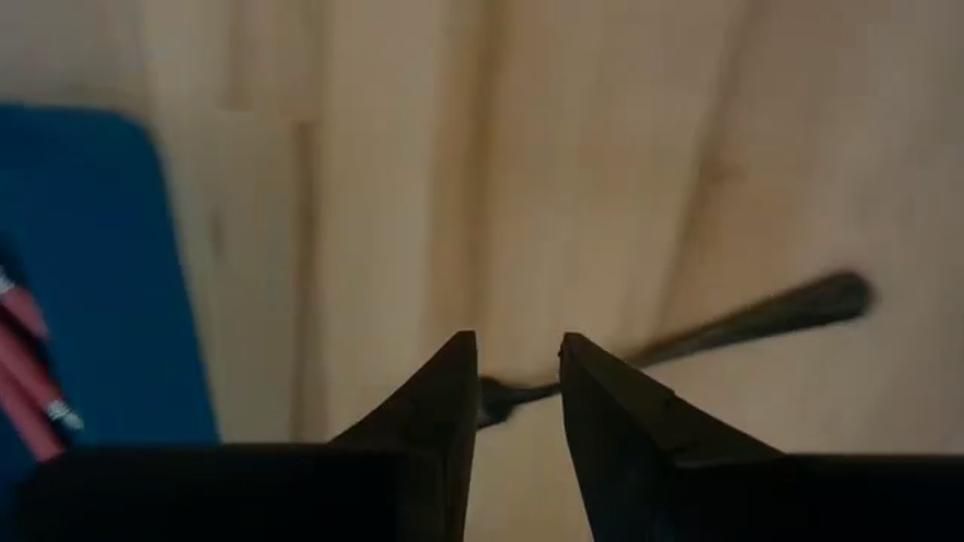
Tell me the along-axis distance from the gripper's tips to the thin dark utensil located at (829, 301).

It's 2.8 inches.

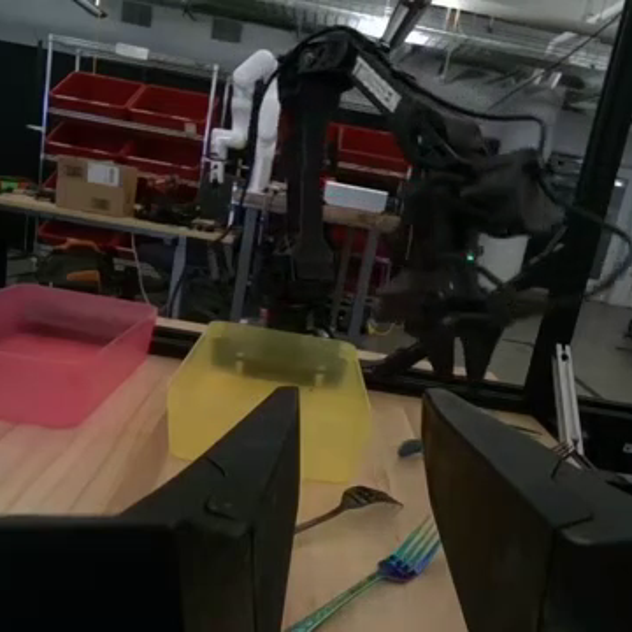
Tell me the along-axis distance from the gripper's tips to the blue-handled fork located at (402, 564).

It's 9.1 inches.

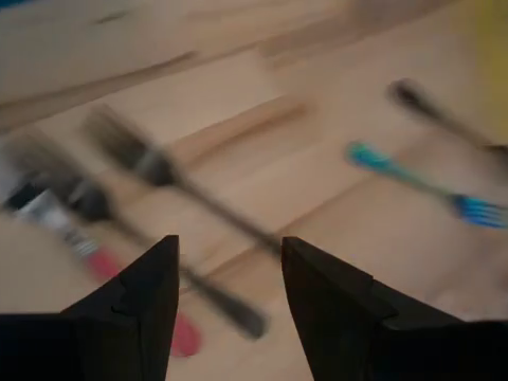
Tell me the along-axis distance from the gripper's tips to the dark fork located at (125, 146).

It's 4.9 inches.

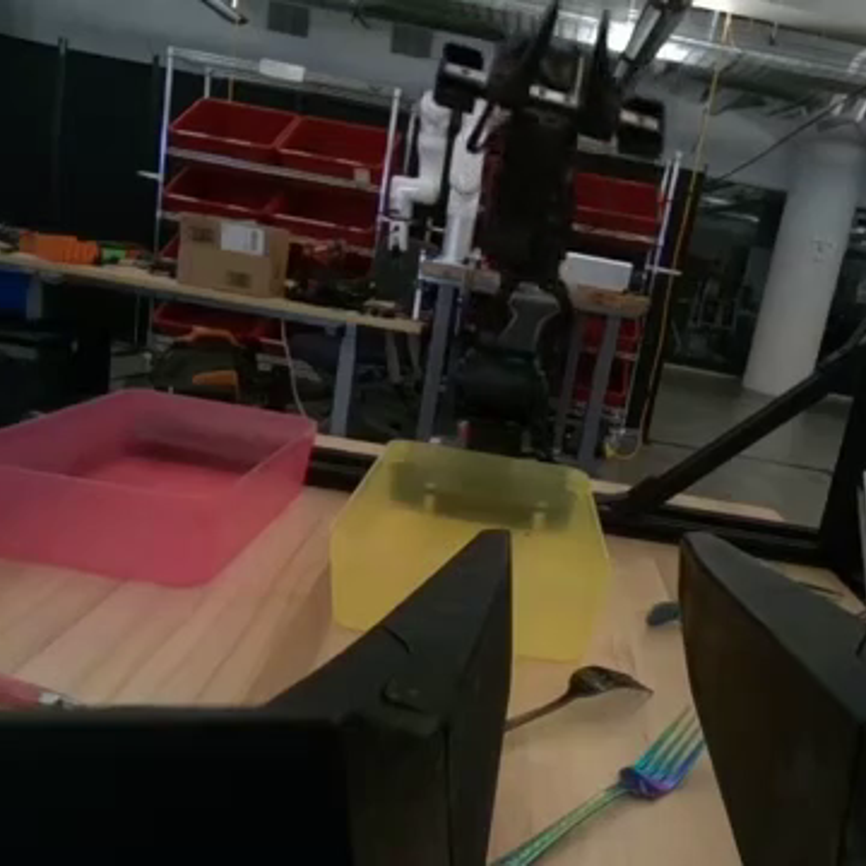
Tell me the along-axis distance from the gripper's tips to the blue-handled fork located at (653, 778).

It's 8.9 inches.

